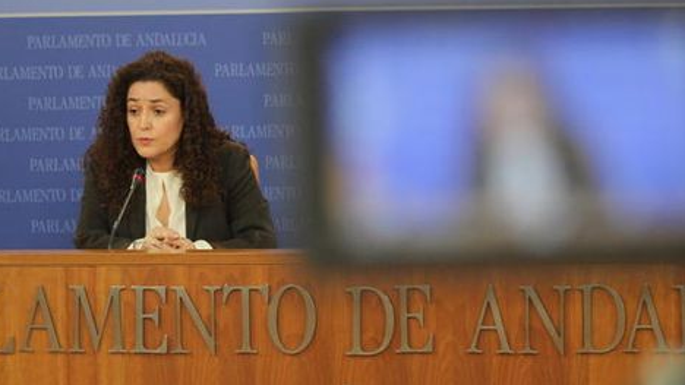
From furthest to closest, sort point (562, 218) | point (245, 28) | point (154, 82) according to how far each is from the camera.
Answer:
point (245, 28)
point (154, 82)
point (562, 218)

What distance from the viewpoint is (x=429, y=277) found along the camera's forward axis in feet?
10.9

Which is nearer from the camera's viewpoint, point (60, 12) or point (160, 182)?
point (160, 182)

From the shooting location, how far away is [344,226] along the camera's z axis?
5.97 feet

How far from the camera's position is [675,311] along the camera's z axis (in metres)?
3.17

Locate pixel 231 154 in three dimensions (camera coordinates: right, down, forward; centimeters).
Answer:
(-33, -11, 485)

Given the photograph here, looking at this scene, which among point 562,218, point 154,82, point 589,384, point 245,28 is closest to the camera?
point 562,218

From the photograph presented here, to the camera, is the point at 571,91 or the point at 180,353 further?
the point at 180,353

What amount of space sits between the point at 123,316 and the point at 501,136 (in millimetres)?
1630

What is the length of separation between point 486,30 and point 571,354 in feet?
4.79

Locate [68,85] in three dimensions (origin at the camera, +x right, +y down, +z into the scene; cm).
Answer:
(-111, -43, 652)

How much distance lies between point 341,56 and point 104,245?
287cm

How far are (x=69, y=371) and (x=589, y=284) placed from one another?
1053 mm

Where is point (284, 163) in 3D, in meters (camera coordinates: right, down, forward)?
(-0.23, -0.12, 6.60)

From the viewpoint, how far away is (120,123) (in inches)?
190

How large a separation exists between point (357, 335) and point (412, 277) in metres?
0.17

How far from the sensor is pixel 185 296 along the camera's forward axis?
326 cm

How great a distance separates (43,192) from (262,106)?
97cm

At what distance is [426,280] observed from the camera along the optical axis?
330 centimetres

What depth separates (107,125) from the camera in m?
4.82

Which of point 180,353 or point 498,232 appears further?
point 180,353

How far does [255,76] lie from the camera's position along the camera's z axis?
6.54 meters

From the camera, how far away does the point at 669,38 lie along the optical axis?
6.60ft
